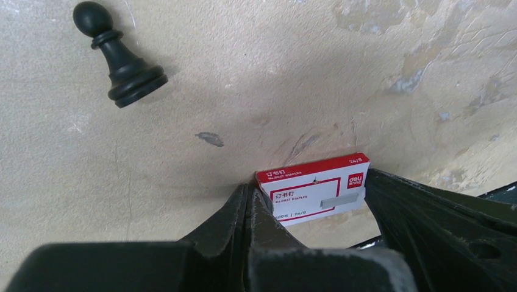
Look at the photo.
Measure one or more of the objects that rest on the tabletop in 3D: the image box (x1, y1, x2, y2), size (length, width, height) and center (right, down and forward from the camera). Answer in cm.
- black chess pawn: [73, 2, 168, 108], [3.0, 1.8, 1.9], [-4.7, -3.3, 8.8] cm

